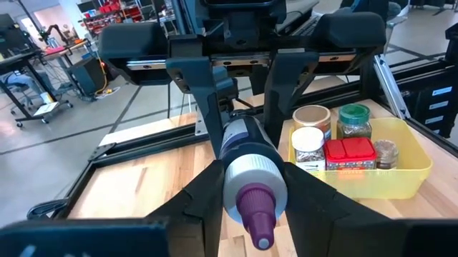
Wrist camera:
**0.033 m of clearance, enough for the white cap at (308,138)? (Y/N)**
N

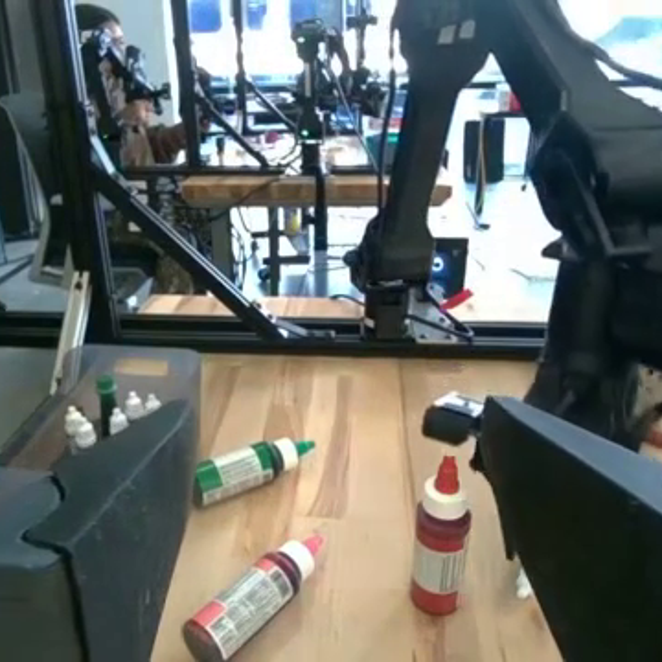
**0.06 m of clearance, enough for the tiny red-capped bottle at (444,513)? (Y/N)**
Y

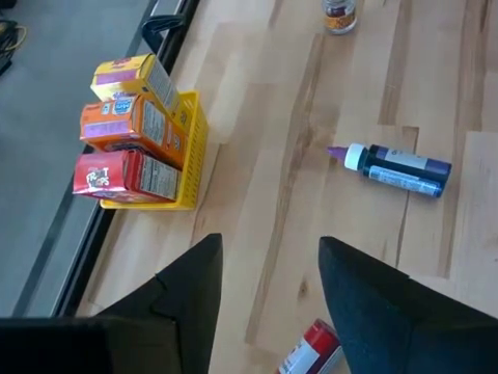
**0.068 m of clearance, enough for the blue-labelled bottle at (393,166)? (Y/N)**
Y

